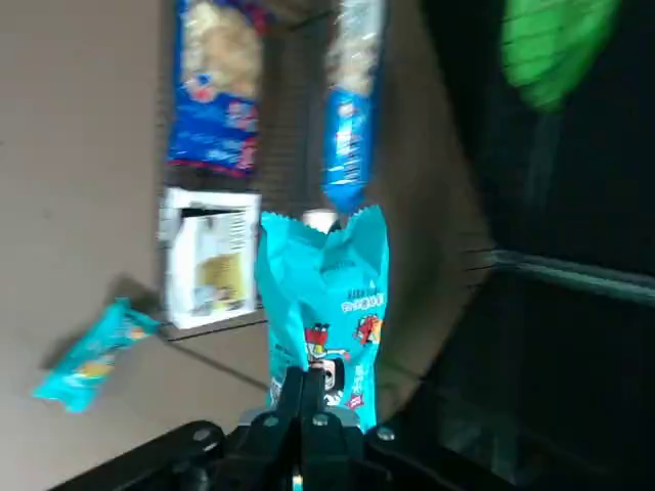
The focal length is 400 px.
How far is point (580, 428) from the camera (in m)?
0.754
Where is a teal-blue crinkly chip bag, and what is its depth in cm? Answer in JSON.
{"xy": [76, 378], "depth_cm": 40.5}
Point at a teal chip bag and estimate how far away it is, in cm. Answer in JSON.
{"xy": [321, 281], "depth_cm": 14.7}
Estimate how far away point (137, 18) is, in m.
0.417
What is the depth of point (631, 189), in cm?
71.4
